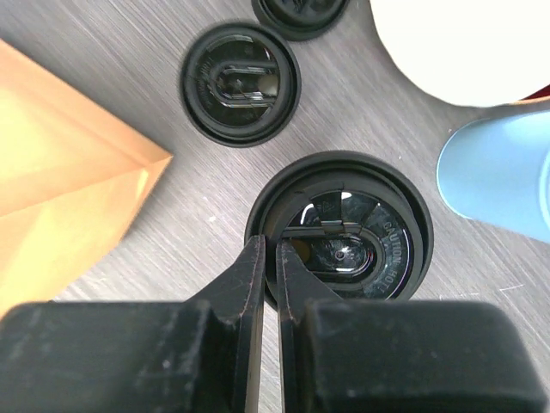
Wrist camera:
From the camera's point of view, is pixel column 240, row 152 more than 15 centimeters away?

Yes.

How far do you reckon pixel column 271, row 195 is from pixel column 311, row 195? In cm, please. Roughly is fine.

2 centimeters.

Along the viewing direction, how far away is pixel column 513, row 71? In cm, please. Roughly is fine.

30 centimeters.

